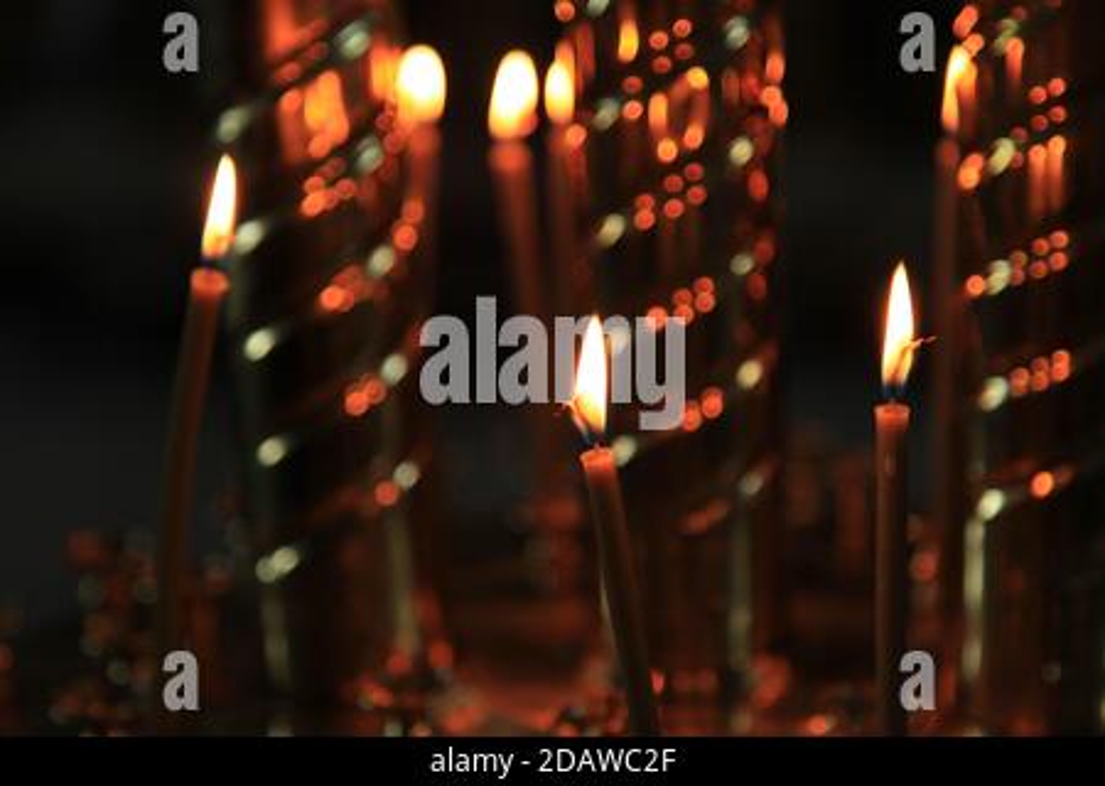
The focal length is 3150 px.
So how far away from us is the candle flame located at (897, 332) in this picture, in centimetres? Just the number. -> 62.9
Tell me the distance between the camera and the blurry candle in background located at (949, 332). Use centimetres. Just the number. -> 72.7
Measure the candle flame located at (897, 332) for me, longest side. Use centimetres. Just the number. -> 2.5
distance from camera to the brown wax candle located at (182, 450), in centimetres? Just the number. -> 62.7
